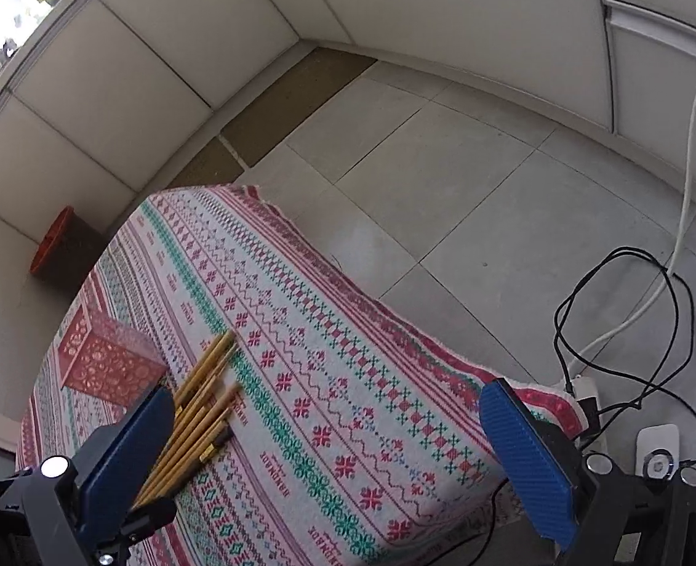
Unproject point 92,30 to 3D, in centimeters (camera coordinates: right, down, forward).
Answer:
(-76.0, -76.8, 75.6)

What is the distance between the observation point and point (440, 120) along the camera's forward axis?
0.718m

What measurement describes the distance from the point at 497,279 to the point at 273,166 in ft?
2.144

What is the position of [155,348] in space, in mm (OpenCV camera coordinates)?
(-214, 74, 380)

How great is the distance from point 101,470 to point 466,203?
0.616 meters

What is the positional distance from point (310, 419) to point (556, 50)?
1.739ft

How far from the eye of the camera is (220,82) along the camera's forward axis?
1.103m

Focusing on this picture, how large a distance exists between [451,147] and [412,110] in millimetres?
173

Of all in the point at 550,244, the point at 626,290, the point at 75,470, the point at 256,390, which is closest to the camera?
the point at 75,470

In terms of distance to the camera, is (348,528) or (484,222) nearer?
(348,528)

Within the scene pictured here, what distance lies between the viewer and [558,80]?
1.427 ft

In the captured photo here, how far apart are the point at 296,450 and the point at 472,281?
37.6 centimetres

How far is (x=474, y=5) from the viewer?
43.5 centimetres

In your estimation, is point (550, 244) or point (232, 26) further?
point (232, 26)

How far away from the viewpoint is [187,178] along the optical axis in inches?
46.21

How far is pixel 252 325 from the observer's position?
331 millimetres

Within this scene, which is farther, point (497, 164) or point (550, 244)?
point (497, 164)

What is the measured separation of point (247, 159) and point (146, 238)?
1.879 ft

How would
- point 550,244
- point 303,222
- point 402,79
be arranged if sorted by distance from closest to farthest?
point 550,244, point 303,222, point 402,79

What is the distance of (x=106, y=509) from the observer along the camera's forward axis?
0.060 metres

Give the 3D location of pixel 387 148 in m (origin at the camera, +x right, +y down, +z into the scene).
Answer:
(0.084, -0.280, 0.755)

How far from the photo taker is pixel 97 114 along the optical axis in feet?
3.057

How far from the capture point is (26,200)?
0.933 m
